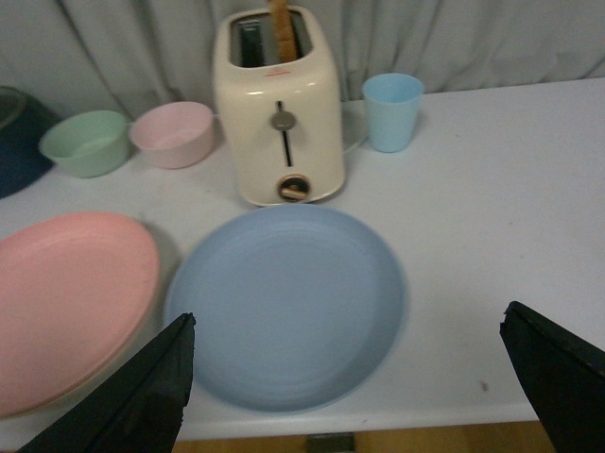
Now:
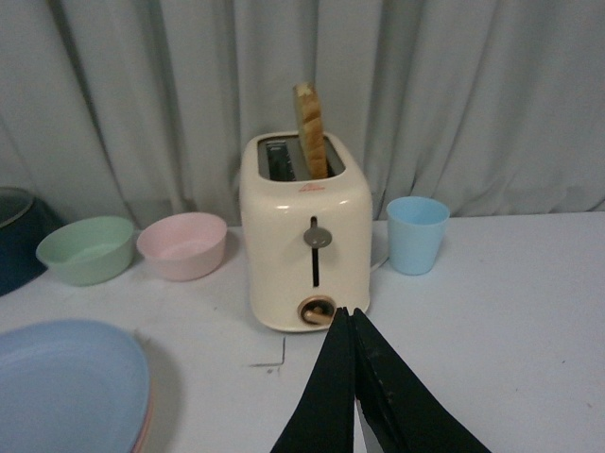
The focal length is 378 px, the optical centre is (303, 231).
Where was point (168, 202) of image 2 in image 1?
[154, 92]
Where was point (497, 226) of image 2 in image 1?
[481, 99]
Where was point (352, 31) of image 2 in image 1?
out of view
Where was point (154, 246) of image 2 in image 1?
[147, 137]
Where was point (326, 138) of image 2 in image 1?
[298, 14]
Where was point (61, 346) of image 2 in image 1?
[80, 229]
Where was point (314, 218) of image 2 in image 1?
[280, 102]
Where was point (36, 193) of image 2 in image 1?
[26, 91]
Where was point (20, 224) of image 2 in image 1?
[18, 123]
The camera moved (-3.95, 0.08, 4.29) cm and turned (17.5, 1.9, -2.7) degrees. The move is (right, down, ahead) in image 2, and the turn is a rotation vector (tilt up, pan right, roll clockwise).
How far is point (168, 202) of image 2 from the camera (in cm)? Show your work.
Same point in image 1: (154, 92)
Lens distortion: small
Without the rotation = (154, 92) rotated by (-17.5, -1.9, 2.7) degrees = (153, 206)
Parallax in x = 153 - 168 = -15 px
Pixels from centre = 153 - 303 = -150 px
Depth = (focal length × move right - pixels from centre × move ahead) / parallax = (378 × (-3.95) - (-150) × 4.29) / (-15) = (-1493.1 - (-643.5)) / (-15) = -849.6 / (-15) = 56.6 cm
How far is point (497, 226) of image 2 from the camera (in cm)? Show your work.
Same point in image 1: (481, 99)
Lens distortion: small
Without the rotation = (481, 99) rotated by (-17.5, -1.9, 2.7) degrees = (460, 228)
Parallax in x = 460 - 497 = -37 px
Pixels from centre = 460 - 303 = 157 px
Depth = (focal length × move right - pixels from centre × move ahead) / parallax = (378 × (-3.95) - 157 × 4.29) / (-37) = (-1493.1 - 673.53) / (-37) = -2166.63 / (-37) = 58.6 cm
